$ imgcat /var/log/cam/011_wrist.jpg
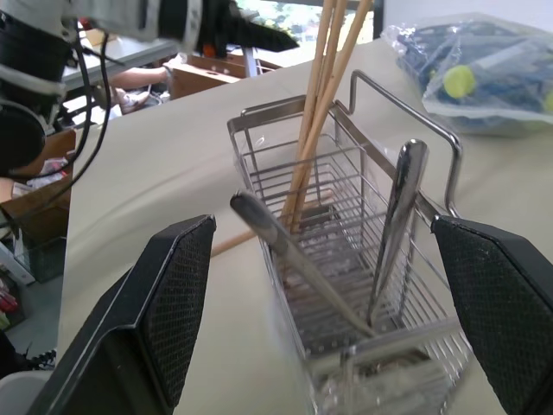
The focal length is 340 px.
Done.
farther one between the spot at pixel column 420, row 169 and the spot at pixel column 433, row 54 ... the spot at pixel column 433, row 54
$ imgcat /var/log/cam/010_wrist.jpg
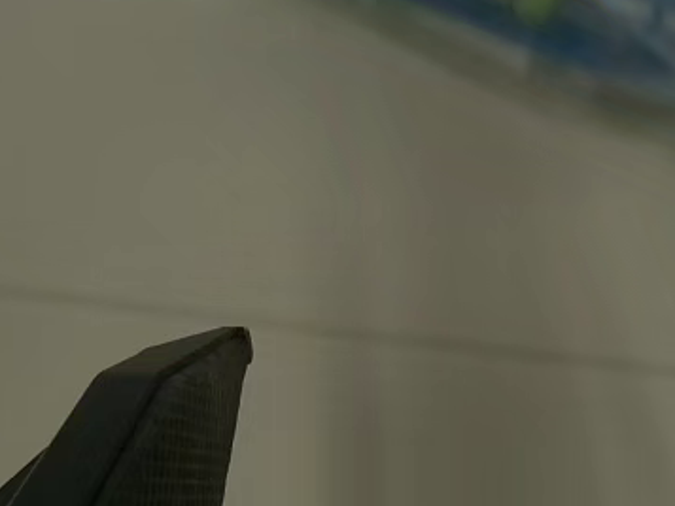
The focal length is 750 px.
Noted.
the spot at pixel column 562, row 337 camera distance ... 265 millimeters
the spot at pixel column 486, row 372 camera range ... 255 millimeters
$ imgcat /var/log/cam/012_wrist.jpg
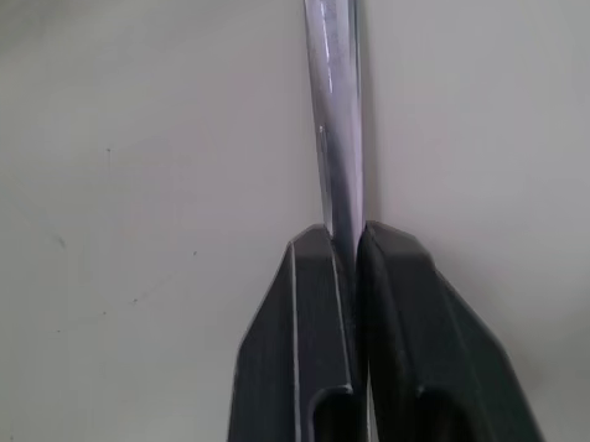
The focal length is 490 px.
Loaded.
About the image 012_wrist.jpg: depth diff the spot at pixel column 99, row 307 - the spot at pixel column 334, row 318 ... 32 millimeters
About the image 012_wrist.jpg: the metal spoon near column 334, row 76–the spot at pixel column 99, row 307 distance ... 69 millimeters
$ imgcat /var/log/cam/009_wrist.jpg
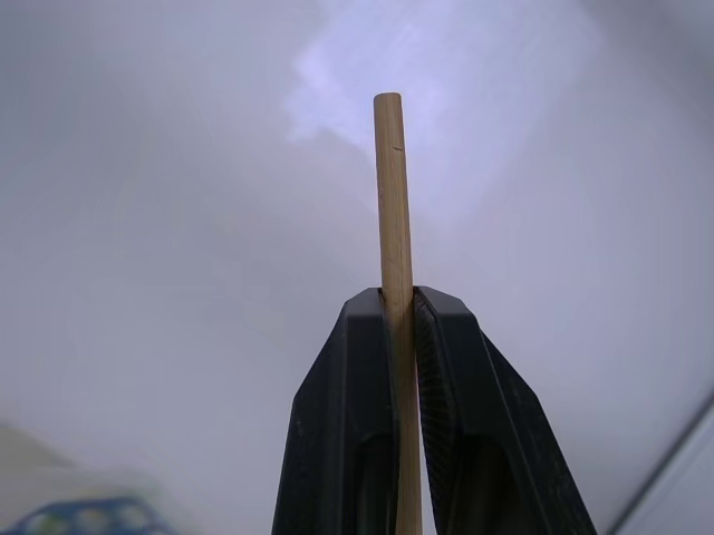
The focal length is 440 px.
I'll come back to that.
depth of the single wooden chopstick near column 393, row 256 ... 101 millimeters
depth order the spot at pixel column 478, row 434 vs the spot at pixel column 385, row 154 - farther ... the spot at pixel column 385, row 154
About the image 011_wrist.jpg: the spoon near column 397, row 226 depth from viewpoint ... 163 millimeters
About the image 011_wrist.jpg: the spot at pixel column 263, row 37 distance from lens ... 307 millimeters
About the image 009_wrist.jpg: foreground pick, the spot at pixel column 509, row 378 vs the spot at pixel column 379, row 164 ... the spot at pixel column 509, row 378
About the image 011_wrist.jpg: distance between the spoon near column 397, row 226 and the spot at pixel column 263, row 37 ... 227 millimeters
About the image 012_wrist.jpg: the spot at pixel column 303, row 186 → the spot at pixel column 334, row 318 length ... 40 millimeters
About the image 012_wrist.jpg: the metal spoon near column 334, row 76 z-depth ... 103 millimeters
